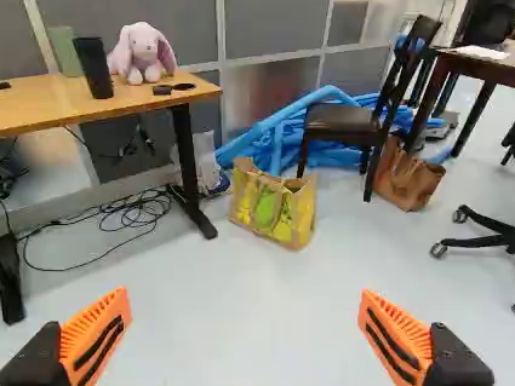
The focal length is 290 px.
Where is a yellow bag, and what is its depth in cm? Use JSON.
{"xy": [272, 207], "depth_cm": 146.1}
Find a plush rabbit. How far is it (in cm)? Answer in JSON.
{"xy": [141, 52], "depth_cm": 104.8}
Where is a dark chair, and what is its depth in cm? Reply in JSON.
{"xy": [370, 115], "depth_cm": 167.2}
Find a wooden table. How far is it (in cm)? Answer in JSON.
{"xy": [26, 107], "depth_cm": 91.1}
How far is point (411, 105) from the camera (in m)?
2.543
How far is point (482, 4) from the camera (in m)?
5.421
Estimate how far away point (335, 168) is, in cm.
209.2
